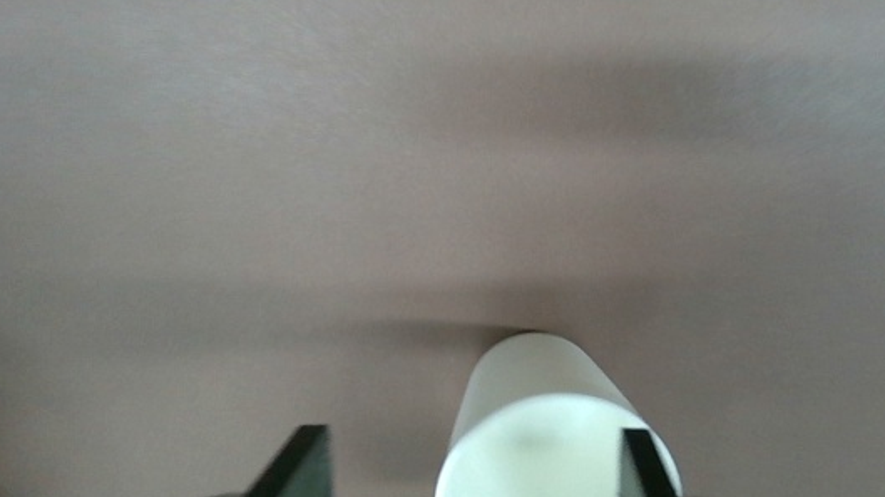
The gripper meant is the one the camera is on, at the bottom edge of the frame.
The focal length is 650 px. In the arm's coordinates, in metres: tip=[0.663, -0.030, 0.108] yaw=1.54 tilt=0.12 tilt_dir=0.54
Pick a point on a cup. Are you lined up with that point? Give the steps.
Cup: pixel (542, 382)
Going straight down, the gripper lands at: (472, 328)
Offset right in the picture ≈ 0.023 m
Offset up in the picture ≈ 0.004 m
Picture right, in the arm's axes = (cos(yaw), sin(yaw)) = (cos(1.54), sin(1.54)) = (0.031, 1.000)
Picture up, in the arm's axes = (-sin(yaw), cos(yaw)) = (-1.000, 0.031)
Move = offset right * picture right + offset up * picture up = 0.023 * (0.031, 1.000) + 0.004 * (-1.000, 0.031) = (-0.003, 0.023) m
Goal = tip + move = (0.663, -0.030) + (-0.003, 0.023) = (0.660, -0.007) m
Length of the move = sqrt((-0.003)^2 + 0.023^2) = 0.023 m
Lined up (within 0.02 m)? 0.023 >= 0.02, so no
